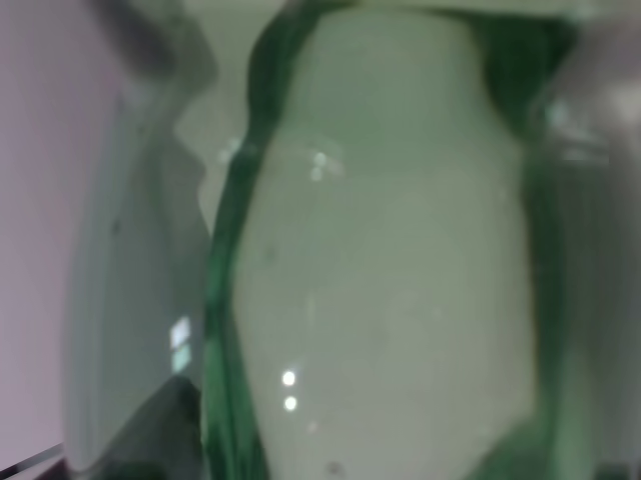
Question: Give me the range from the camera to the surface at x=2, y=314.
(A) 174 mm
(B) 249 mm
Answer: B

Question: What distance separates the surface at x=357, y=77 from the camera?
(A) 555 mm
(B) 246 mm
(C) 370 mm
Answer: B

Question: Distance of the surface at x=413, y=154 from the lens?
(A) 154 mm
(B) 249 mm
Answer: B

Question: How far away from the viewer does the surface at x=388, y=166 sit?
(A) 250 mm
(B) 125 mm
Answer: A

Question: Would you say the surface at x=435, y=169 sits under 100 mm away from the camera?
(A) Yes
(B) No
Answer: B

Question: What's the distance to the surface at x=341, y=191 from the camera position?
(A) 250 mm
(B) 139 mm
Answer: A

